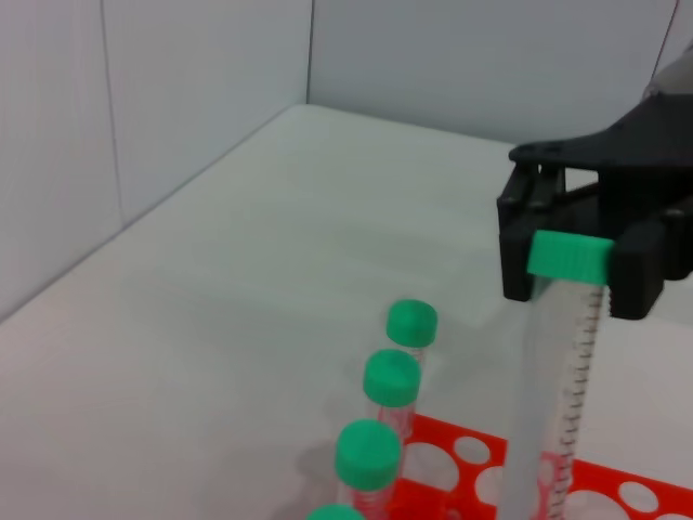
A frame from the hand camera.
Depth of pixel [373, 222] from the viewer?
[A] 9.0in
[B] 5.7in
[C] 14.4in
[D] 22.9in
D

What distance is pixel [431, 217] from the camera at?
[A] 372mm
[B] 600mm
B

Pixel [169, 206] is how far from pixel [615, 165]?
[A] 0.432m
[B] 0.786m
A

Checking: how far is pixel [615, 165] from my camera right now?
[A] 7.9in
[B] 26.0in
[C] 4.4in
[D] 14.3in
A

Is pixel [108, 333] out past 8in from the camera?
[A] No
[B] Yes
B

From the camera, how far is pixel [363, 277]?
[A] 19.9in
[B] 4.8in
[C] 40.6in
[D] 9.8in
A

